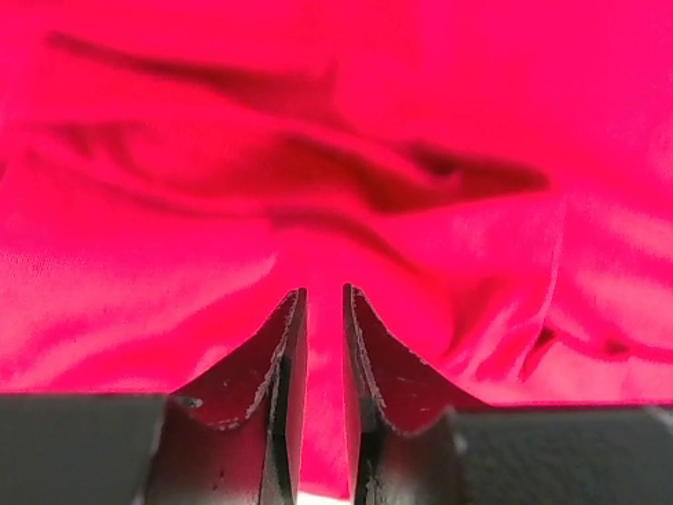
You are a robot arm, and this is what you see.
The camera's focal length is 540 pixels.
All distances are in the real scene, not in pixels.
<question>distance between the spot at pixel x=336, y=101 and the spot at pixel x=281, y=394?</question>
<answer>About 9.1 centimetres</answer>
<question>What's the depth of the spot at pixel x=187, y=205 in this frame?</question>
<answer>About 16.2 centimetres</answer>
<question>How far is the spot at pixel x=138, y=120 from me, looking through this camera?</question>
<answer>About 14.9 centimetres</answer>
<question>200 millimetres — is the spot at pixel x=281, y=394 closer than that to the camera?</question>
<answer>Yes</answer>
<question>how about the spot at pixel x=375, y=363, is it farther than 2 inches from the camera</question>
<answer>Yes</answer>
